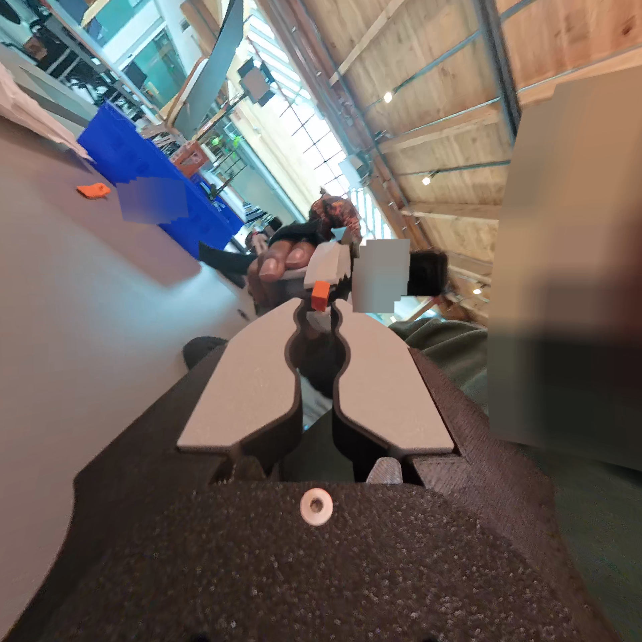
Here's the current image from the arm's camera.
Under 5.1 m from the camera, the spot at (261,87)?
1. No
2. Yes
2
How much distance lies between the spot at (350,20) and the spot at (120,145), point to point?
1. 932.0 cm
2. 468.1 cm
2
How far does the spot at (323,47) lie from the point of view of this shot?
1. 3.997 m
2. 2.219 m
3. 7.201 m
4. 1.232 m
1
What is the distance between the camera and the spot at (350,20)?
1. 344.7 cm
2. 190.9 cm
1
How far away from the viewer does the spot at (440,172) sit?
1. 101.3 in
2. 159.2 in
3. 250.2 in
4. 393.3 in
2
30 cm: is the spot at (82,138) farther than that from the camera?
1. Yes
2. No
1
